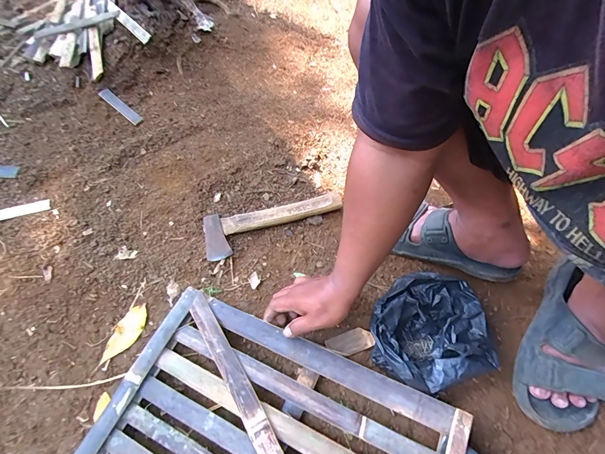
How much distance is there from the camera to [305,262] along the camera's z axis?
608 mm

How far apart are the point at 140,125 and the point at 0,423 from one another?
22.51 inches

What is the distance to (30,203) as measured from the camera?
26.15 inches

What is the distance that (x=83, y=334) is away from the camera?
21.67 inches

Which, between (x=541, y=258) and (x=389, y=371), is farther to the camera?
(x=541, y=258)

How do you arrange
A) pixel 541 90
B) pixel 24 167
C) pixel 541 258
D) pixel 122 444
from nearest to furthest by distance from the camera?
pixel 541 90 → pixel 122 444 → pixel 541 258 → pixel 24 167

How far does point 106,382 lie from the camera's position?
0.505 meters

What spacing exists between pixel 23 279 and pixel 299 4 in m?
1.063

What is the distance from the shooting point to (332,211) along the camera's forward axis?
0.648m

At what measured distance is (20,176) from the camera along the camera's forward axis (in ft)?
2.260

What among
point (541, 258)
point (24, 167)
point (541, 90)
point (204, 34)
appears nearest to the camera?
point (541, 90)

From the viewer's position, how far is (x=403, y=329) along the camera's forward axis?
0.522 m

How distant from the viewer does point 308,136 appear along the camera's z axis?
2.393ft

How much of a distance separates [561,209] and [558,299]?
0.416 metres

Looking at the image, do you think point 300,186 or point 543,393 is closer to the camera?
point 543,393

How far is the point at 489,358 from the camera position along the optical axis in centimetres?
48.2

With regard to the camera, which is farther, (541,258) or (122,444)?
(541,258)

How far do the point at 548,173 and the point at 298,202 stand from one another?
47.3 cm

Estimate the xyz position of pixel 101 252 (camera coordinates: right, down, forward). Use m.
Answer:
(-0.380, 0.049, 0.614)

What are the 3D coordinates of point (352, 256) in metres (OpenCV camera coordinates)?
(0.067, 0.040, 0.437)

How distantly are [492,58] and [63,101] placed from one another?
0.883 metres

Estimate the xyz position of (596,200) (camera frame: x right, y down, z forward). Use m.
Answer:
(0.166, -0.015, 0.184)

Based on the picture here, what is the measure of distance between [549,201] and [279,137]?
571mm
